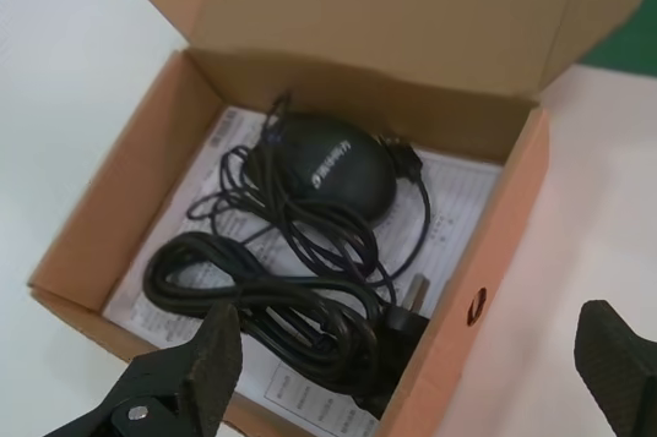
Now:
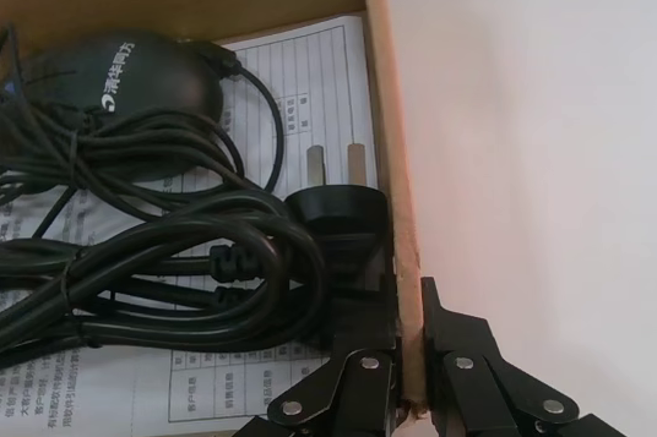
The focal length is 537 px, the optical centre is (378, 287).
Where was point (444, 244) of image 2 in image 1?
hidden
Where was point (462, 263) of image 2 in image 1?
hidden
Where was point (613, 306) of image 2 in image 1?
out of view
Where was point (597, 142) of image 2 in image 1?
out of view
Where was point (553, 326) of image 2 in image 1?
out of view
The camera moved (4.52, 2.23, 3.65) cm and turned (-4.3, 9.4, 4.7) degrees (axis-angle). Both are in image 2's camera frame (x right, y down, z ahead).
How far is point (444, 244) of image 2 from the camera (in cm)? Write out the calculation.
Same point in image 1: hidden, so can't triangulate
Estimated depth ≈ 20.1 cm
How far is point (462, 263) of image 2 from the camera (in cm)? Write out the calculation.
Same point in image 1: hidden, so can't triangulate
Estimated depth ≈ 19.8 cm
